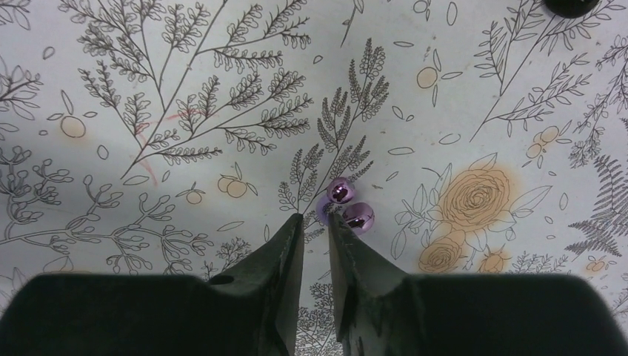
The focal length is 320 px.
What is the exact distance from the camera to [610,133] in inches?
6.56

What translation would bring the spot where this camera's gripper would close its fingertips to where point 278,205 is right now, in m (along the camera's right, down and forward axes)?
(-0.018, -0.006, 0.010)

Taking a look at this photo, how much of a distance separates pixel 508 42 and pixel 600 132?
80mm

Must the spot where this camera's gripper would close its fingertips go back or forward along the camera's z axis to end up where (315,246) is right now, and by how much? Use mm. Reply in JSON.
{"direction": "forward", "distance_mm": 26}

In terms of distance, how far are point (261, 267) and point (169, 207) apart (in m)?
0.088

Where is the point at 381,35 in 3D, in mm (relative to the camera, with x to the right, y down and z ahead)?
(26, -59, 128)

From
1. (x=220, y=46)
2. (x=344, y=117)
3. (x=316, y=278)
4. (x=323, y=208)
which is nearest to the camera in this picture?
(x=220, y=46)

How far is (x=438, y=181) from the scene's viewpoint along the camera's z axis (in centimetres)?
16.6

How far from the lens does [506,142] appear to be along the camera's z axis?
0.160 metres

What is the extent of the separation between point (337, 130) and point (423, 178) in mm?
54

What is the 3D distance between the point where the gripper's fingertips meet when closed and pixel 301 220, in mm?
10

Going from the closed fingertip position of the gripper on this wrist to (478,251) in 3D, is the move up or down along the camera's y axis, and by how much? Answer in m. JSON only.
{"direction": "down", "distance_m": 0.025}

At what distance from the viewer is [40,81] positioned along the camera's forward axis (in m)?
0.119

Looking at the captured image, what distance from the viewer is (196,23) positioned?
0.117 m

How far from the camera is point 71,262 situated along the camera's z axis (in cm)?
15.9

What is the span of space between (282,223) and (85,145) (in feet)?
0.305

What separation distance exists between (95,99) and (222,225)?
7.6cm

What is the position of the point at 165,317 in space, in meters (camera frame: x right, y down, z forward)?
(-0.015, 0.014, 0.032)

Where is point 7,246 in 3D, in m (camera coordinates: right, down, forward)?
(-0.146, 0.031, 0.150)

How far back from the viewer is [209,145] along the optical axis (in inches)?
5.52

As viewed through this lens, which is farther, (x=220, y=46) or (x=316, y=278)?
(x=316, y=278)

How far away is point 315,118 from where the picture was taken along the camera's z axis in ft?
0.462

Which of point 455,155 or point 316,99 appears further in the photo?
point 455,155

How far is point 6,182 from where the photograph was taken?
13.5 cm

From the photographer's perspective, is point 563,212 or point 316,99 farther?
point 563,212

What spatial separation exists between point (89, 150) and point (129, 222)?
38mm

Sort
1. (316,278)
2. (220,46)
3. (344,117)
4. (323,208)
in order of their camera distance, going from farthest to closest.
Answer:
(316,278), (323,208), (344,117), (220,46)
